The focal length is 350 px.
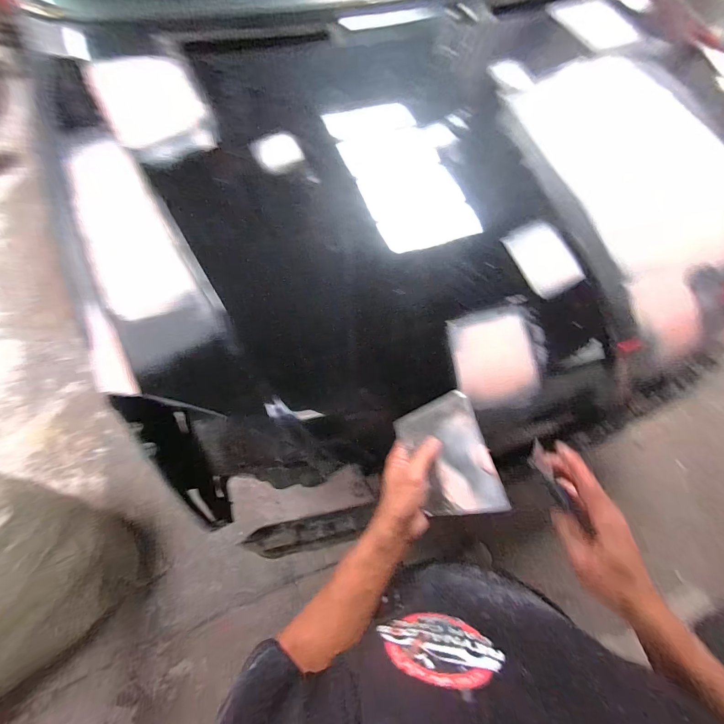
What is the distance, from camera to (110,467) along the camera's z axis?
132.5 cm

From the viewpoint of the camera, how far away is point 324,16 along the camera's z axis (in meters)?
0.710

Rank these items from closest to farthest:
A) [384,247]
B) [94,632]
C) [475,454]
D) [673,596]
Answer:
[475,454] < [384,247] < [94,632] < [673,596]

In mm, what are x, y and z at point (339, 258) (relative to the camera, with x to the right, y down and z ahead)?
(-33, -153, 510)

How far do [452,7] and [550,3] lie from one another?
0.203 metres

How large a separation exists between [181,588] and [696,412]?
2.200 meters

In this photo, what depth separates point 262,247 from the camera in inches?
20.24

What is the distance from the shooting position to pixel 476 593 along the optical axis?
364 millimetres

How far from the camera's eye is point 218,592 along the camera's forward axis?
3.980ft

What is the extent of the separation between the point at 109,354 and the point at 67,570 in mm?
983

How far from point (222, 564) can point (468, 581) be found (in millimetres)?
1164

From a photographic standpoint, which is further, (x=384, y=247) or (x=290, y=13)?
(x=290, y=13)

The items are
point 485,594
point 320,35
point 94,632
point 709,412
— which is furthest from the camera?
point 709,412

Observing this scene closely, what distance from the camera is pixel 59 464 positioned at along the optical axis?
1.417m

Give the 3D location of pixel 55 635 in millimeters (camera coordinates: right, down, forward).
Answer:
(-927, 826, 1043)

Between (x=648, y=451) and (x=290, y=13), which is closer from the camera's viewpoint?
(x=290, y=13)

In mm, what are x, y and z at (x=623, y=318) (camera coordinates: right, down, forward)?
(407, -67, 537)

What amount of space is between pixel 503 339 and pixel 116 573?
4.597 feet

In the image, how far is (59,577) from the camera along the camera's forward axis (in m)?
1.030

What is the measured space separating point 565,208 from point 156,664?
1.691 m

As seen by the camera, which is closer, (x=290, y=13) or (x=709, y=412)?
(x=290, y=13)

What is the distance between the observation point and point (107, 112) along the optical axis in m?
0.577

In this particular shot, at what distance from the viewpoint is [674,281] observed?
54.3 cm
